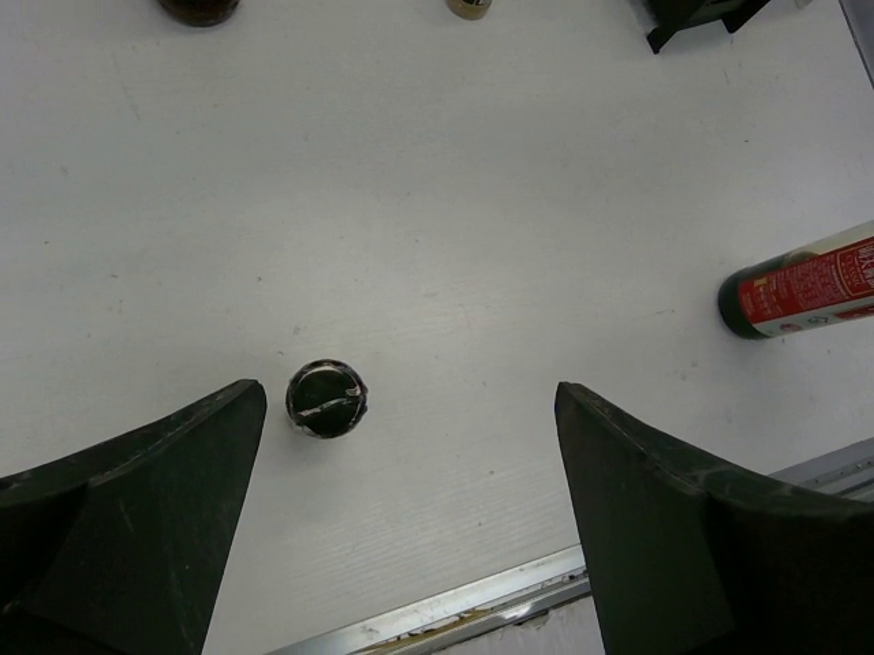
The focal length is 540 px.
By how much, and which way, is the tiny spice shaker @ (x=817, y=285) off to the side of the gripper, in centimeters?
Probably 28.3 centimeters to the right.
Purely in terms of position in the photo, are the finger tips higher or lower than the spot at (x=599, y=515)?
The finger tips are higher in the photo.
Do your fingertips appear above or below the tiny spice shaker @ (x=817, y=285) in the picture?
In the picture, the fingertips are below the tiny spice shaker @ (x=817, y=285).
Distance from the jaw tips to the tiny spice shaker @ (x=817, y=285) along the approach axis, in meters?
0.186 meters from the fingertips.
